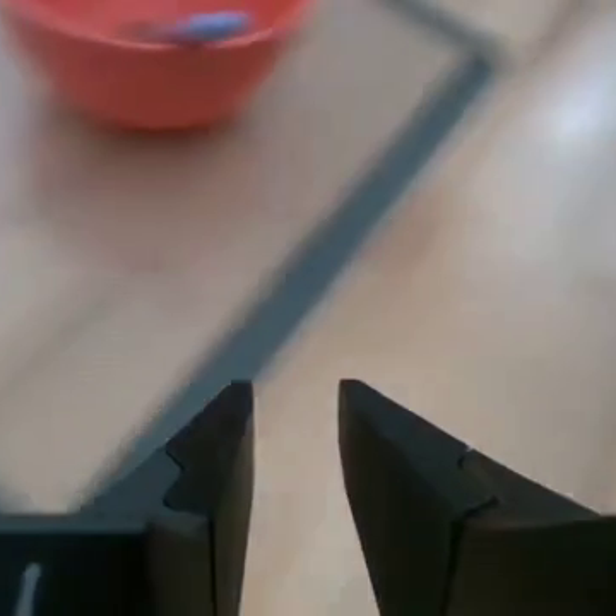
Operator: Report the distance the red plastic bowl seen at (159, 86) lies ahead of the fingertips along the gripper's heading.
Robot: Approximately 13.8 cm
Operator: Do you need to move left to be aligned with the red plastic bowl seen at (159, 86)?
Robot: Yes
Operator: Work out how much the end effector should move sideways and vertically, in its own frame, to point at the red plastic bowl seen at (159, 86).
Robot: 4.6 cm to the left; 6.5 cm up
